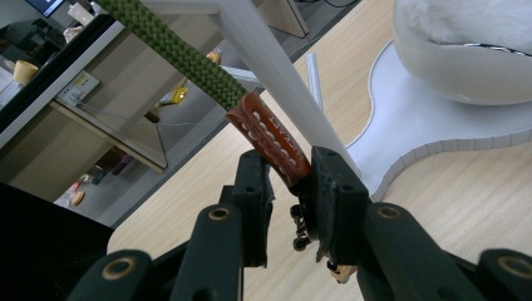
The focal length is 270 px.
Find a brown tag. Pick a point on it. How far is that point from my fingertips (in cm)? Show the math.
Where the fingertips would meet: pixel (289, 168), depth ≈ 11.4 cm
Brown tag: pixel (270, 142), depth ≈ 9.1 cm
Ahead = object depth − fingertip depth = 9.1 − 11.4 = -2.3 cm
Right of the fingertips ≈ -0.8 cm
Down from the fingertips ≈ -1.0 cm
Straight-line distance = √(ahead² + right² + down²) = √((-2.3)² + (-0.8)² + (-1.0)²) = 2.6 cm
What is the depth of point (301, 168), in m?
0.097
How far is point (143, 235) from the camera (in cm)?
36.4
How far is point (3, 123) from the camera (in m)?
1.064
